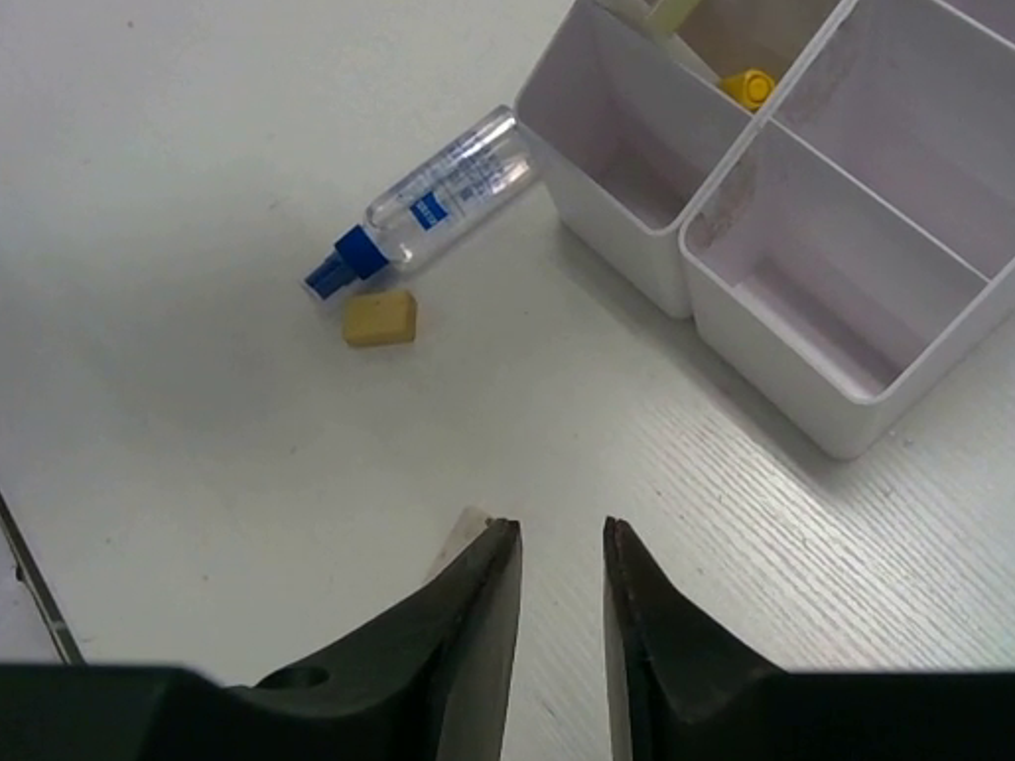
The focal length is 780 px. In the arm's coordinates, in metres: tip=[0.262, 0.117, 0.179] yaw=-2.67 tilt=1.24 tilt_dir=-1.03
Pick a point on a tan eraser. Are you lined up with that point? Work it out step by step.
Tan eraser: at (377, 318)
Going straight down, the gripper lands at: (659, 639)
Error right in the image ≈ -0.129 m
Error up in the image ≈ 0.149 m
Image right, in the arm's axes = (cos(yaw), sin(yaw)) = (cos(-2.67), sin(-2.67)) = (-0.891, -0.454)
Image up, in the arm's axes = (-sin(yaw), cos(yaw)) = (0.454, -0.891)
Move = error right × image right + error up × image up = -0.129 × (-0.891, -0.454) + 0.149 × (0.454, -0.891) = (0.183, -0.074) m
New position = tip + move = (0.262, 0.117) + (0.183, -0.074) = (0.445, 0.043) m
Distance to move = √(0.183² + (-0.074)²) = 0.197 m
Lined up (within 0.02 m)? 0.197 ≥ 0.02, so no
